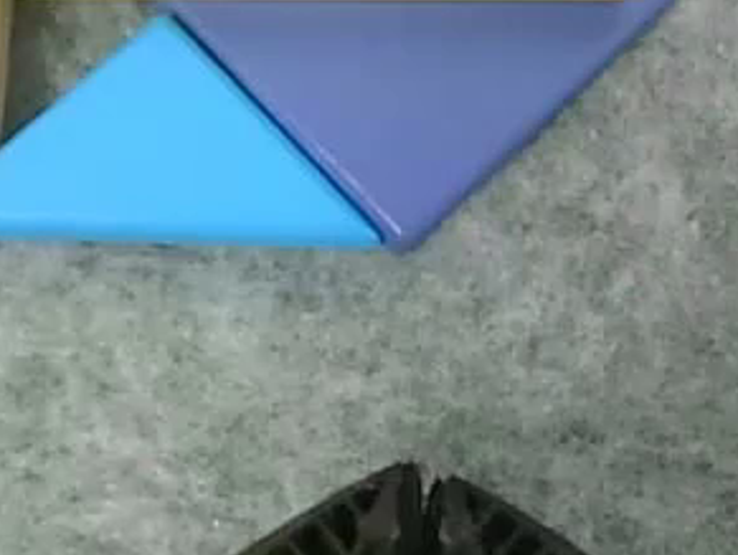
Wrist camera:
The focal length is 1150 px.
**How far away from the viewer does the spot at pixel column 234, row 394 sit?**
5.3 inches

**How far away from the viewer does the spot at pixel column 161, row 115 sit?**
5.0 inches

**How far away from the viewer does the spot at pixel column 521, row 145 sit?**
5.2 inches

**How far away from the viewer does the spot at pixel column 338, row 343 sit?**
5.3 inches

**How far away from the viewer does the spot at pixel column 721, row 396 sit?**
5.4 inches

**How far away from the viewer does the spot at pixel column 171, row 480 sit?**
5.2 inches

